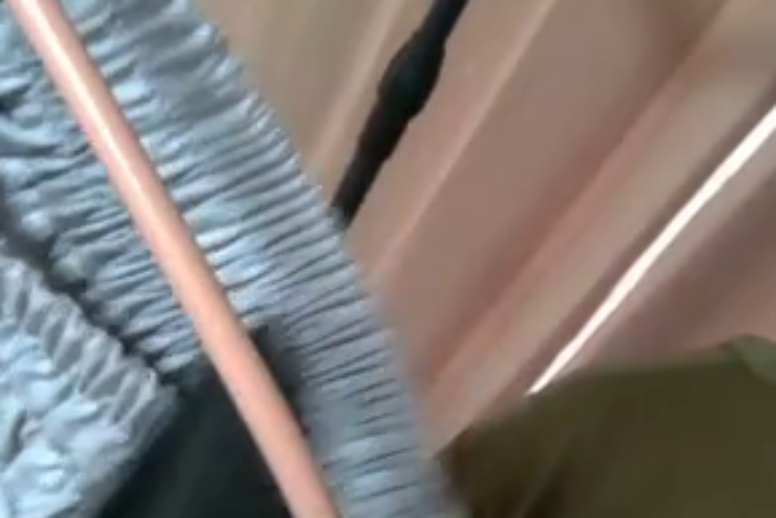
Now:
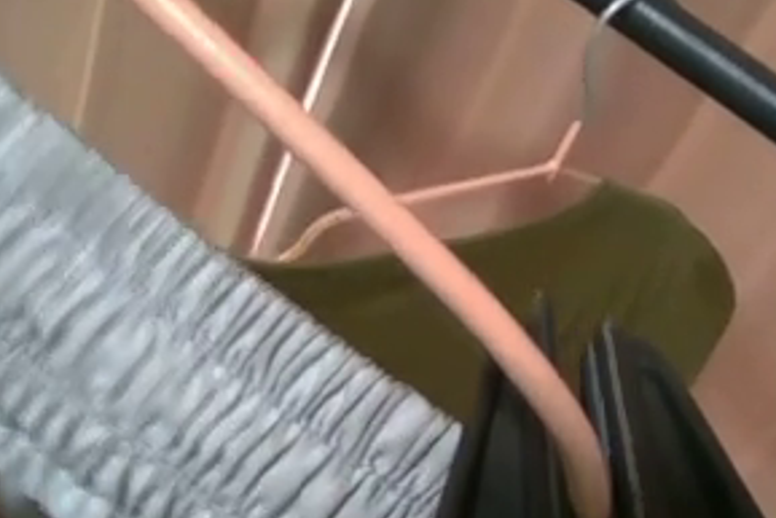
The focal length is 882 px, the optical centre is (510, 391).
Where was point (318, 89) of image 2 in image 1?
[765, 147]
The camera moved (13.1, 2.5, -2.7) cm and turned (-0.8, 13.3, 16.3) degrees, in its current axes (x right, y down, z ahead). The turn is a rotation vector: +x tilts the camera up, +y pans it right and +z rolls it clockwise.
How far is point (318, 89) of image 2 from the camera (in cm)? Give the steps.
In image 1: (765, 147)
Lens distortion: small
Corrected for the turn = (765, 147) rotated by (0.8, -13.3, -16.3) degrees = (479, 109)
Disparity in x = 479 - 318 = 161 px
Pixels from centre = 479 - 510 = -31 px
Depth = (focal length · move right - pixels from centre · move ahead) / disparity = (882 · 13.1 - (-31) · (-2.7)) / 161 = (11554.2 - 83.7) / 161 = 11470.5 / 161 = 71.2 cm
